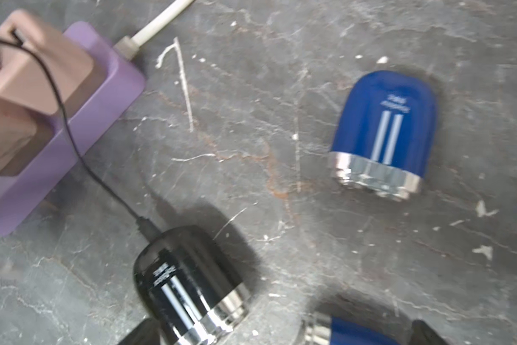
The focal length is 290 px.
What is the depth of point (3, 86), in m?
0.14
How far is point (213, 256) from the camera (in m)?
0.18
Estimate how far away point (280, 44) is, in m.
0.21
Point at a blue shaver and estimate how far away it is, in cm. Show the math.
Position in the image: (385, 132)
Edge pixels: (369, 189), (403, 75)
Size in pixels = sqrt((403 - 369)^2 + (189 - 75)^2) = 119 px
Physical size ≈ 6.6 cm
Depth = focal length * physical size / size in pixels = 290 * 6.6 / 119 = 16.1 cm
